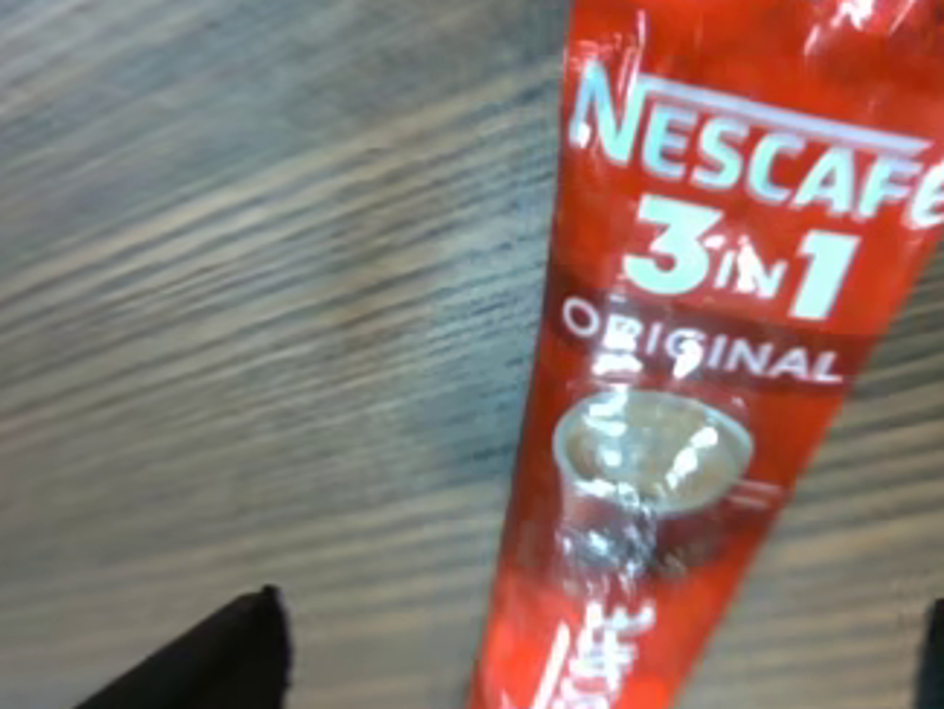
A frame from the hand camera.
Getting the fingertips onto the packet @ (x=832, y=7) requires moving 1.6cm to the right, 6.2cm up and 0.4cm back.
